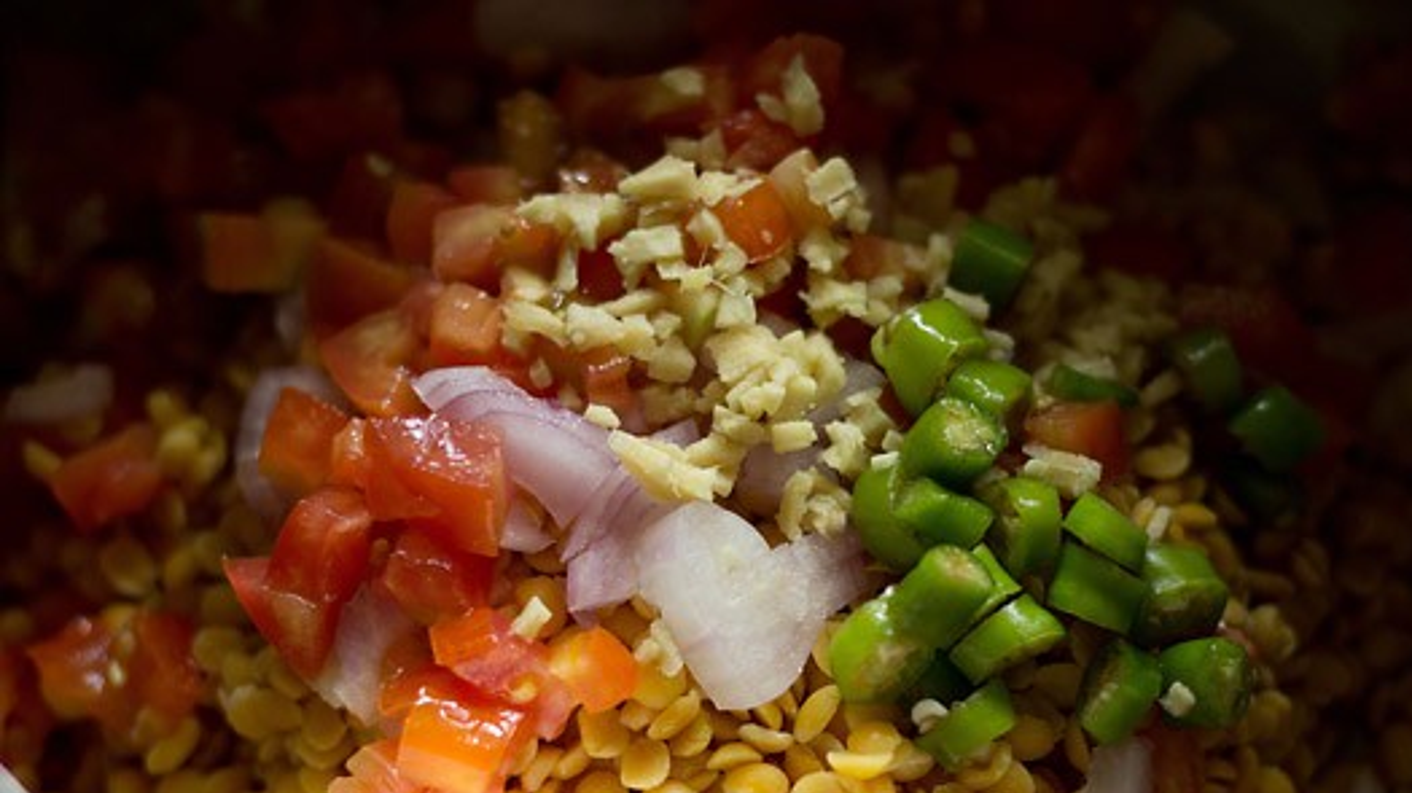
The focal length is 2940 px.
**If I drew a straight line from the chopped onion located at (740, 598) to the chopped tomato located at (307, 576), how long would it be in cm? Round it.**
approximately 4cm

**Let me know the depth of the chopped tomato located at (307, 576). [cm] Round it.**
approximately 26cm

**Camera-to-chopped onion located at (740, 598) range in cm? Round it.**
approximately 25cm

